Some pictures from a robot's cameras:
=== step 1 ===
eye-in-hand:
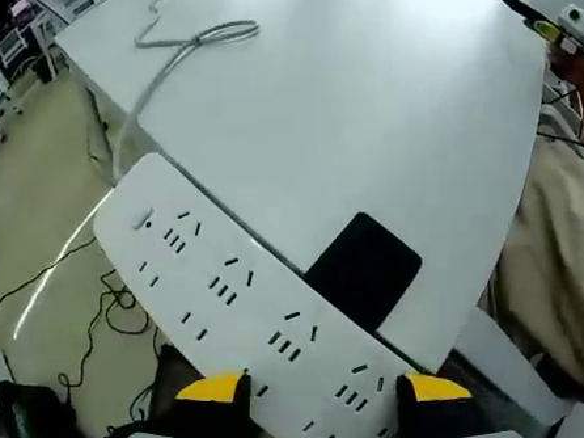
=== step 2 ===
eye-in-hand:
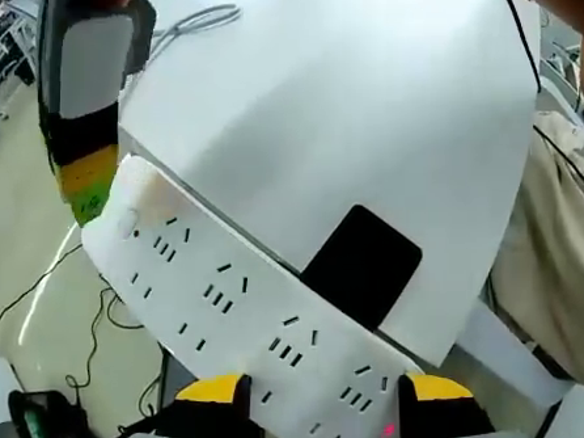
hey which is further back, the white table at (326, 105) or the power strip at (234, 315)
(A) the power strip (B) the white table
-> (B)
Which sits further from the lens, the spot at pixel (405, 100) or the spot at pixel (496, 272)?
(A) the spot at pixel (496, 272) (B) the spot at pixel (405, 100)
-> (A)
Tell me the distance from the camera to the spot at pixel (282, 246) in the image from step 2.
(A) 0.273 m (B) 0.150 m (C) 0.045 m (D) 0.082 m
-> (B)
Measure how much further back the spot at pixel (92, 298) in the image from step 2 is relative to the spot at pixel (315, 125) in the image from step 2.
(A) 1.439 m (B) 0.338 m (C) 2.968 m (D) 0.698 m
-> (D)
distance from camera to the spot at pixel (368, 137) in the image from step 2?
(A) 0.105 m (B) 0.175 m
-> (B)
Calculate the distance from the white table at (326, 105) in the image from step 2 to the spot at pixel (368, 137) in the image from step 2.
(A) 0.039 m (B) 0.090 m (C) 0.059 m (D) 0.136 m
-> (A)
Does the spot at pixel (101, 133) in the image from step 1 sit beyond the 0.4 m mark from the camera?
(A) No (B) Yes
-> (B)
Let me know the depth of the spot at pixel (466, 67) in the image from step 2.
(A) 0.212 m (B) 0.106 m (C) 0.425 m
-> (A)
